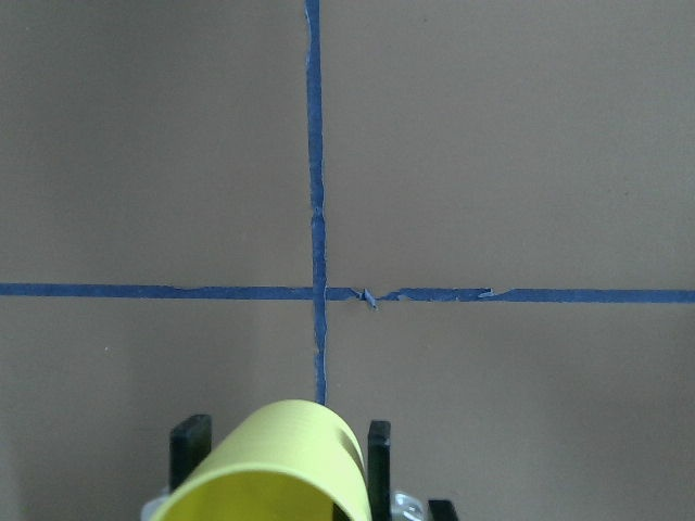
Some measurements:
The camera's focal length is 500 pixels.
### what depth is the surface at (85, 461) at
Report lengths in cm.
40.8

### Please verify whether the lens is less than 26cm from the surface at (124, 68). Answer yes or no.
No.

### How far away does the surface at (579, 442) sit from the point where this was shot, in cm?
38.9

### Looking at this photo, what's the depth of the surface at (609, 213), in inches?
13.8

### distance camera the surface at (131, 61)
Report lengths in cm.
34.1

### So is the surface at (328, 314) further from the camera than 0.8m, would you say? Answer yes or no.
No.

